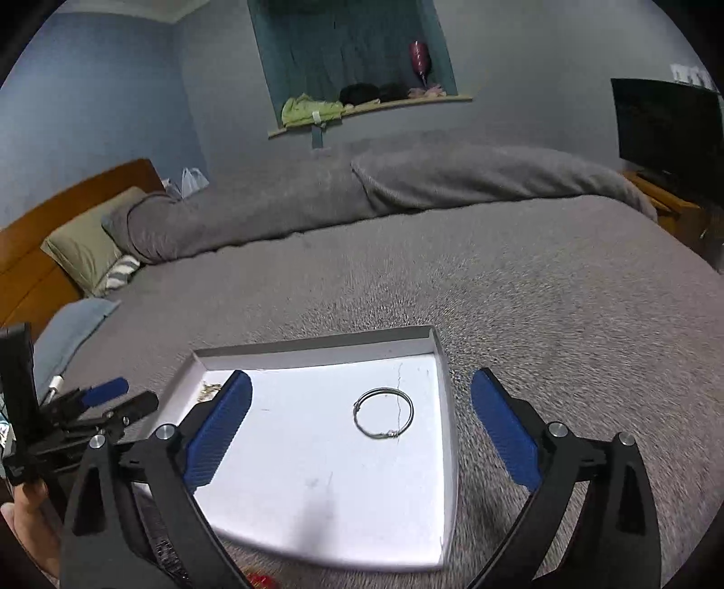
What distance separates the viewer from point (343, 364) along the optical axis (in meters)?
0.270

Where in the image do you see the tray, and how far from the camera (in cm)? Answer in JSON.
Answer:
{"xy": [317, 351], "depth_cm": 26.8}

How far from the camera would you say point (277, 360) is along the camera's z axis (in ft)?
0.927

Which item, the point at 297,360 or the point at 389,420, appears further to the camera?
the point at 297,360

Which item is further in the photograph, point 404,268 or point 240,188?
point 240,188

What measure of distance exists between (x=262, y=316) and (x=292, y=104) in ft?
7.144

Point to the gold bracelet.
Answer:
(209,391)

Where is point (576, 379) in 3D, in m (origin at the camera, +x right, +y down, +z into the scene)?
(0.184, 0.070, 0.175)

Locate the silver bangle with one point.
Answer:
(383, 412)

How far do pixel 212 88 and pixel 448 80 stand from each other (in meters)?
1.914

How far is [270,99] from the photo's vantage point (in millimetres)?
1707

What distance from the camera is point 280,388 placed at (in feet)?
0.865

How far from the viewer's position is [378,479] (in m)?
0.165

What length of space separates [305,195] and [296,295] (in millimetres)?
350

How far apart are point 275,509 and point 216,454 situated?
0.140 m

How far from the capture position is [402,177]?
1.925 feet

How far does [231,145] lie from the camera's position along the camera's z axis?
6.286 ft

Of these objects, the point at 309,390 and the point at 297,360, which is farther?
the point at 297,360

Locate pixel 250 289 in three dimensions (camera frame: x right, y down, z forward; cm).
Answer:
(-19.6, -1.5, 47.9)

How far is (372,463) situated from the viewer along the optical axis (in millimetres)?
177
